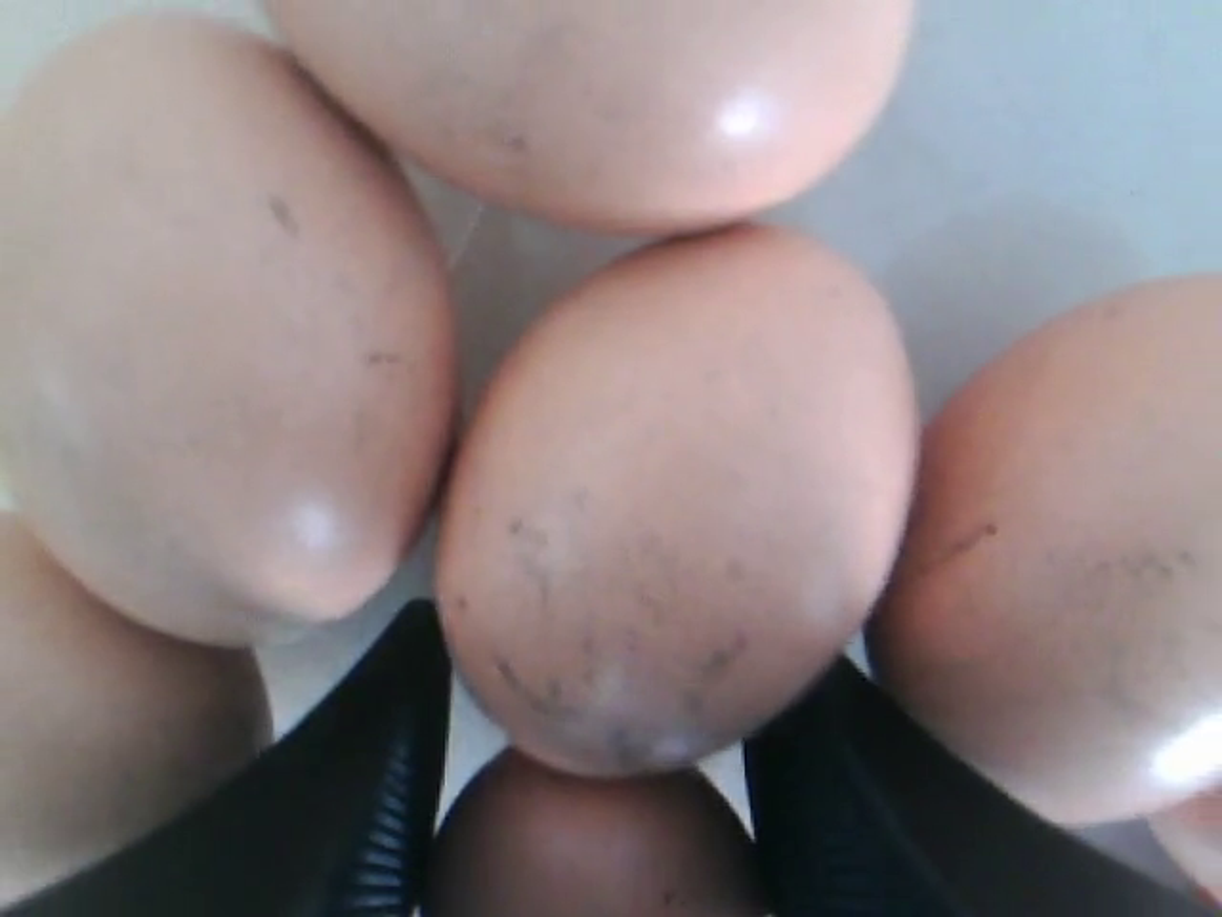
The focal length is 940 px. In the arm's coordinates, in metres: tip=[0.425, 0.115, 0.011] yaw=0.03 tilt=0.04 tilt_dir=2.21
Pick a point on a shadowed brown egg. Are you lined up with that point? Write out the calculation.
Shadowed brown egg: pixel (592, 849)
Spot straight below the gripper: (603, 669)
Gap right in the picture ≈ 0.000 m
Gap up in the picture ≈ 0.004 m
Picture right, in the arm's axes = (cos(yaw), sin(yaw)) = (cos(0.03), sin(0.03)) = (1.000, 0.030)
Picture up, in the arm's axes = (-sin(yaw), cos(yaw)) = (-0.030, 1.000)
Move = gap right * picture right + gap up * picture up = 0.000 * (1.000, 0.030) + 0.004 * (-0.030, 1.000) = (0.000, 0.004) m
Goal = tip + move = (0.425, 0.115) + (0.000, 0.004) = (0.425, 0.119) m
Distance to move = sqrt(0.000^2 + 0.004^2) = 0.004 m
Lined up (within 0.02 m)? 0.004 < 0.02, so yes
